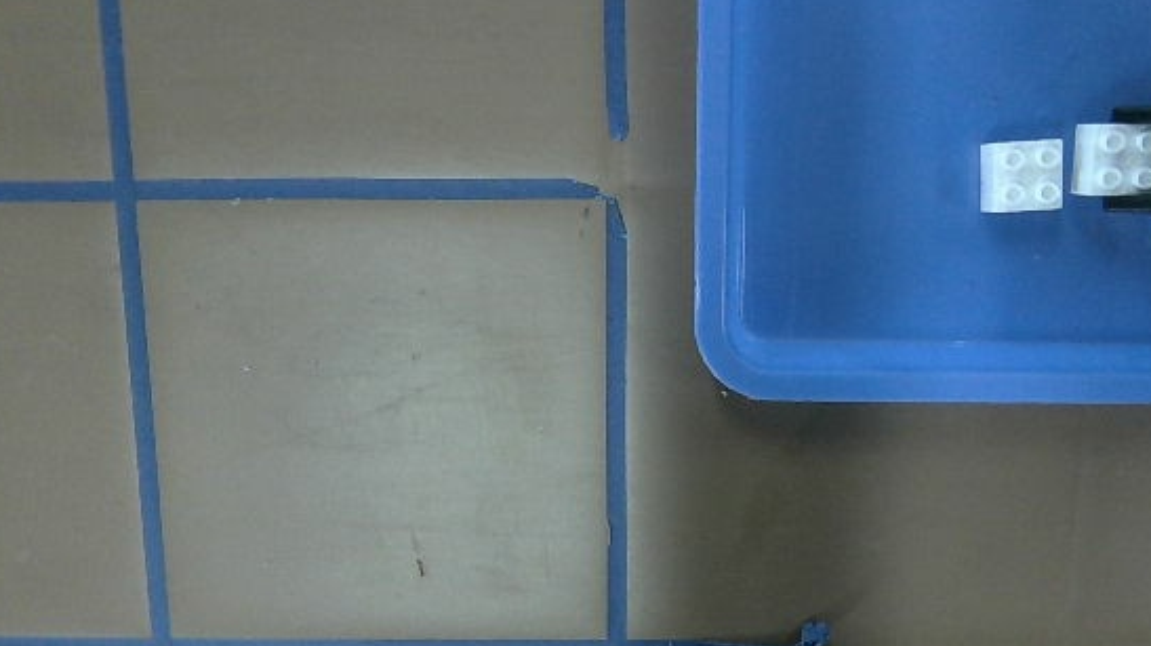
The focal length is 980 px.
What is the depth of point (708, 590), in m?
0.507
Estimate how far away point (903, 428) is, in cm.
49.2
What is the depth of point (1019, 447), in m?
0.494
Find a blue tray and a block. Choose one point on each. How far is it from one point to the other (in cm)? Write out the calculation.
Blue tray: pixel (918, 1), depth ≈ 45.7 cm
Block: pixel (1025, 169), depth ≈ 45.0 cm
Gap in the image plane ≈ 9.3 cm
Depth gap = 45.7 - 45.0 = 0.7 cm
Straight-line distance = √(gap in the image plane² + depth gap²) = √(9.3² + 0.7²) = 9.3 cm
